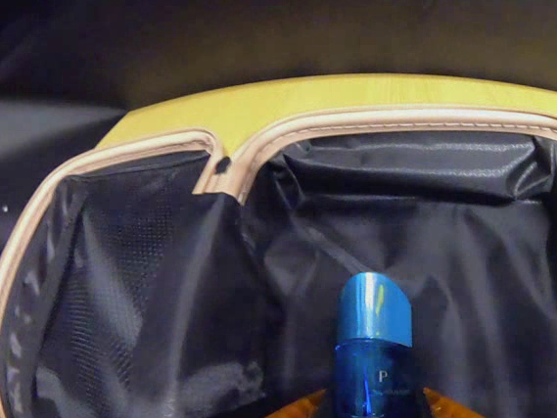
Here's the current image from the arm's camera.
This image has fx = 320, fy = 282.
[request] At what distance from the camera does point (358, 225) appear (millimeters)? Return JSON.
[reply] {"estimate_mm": 208}
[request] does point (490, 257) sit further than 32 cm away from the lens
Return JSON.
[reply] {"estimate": false}
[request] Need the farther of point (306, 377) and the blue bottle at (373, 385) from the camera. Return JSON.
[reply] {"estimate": "point (306, 377)"}
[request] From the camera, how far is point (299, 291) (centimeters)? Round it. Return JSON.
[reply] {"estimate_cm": 19}
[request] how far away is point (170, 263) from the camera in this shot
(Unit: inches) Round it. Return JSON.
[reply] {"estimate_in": 6}
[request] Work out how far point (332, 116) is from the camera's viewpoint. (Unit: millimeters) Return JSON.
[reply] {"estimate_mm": 195}
